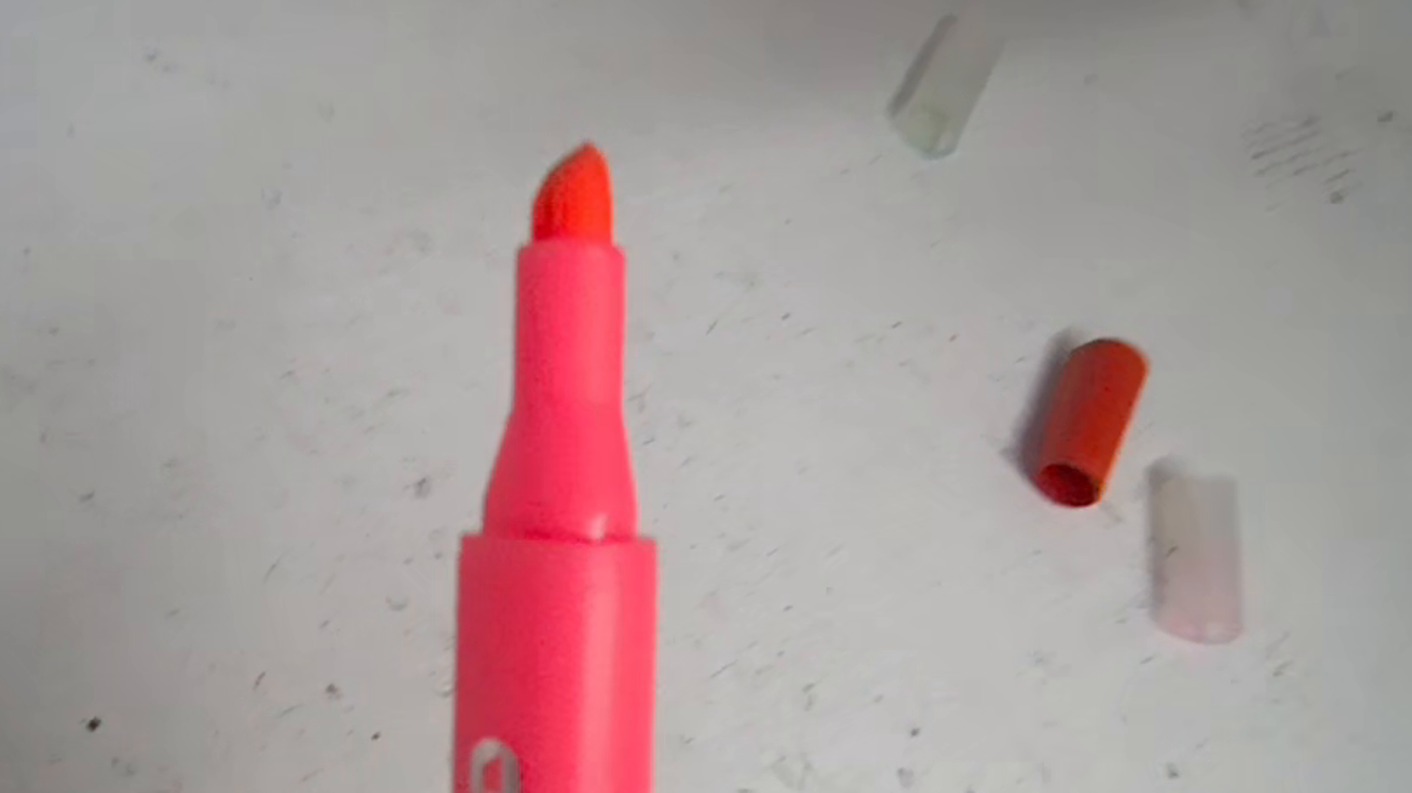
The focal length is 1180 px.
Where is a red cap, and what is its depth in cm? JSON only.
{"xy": [1104, 373], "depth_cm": 27.7}
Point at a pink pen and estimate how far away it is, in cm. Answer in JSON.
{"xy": [558, 569], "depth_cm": 7.9}
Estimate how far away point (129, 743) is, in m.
0.19
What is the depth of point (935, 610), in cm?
25.5
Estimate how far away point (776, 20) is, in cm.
29.4
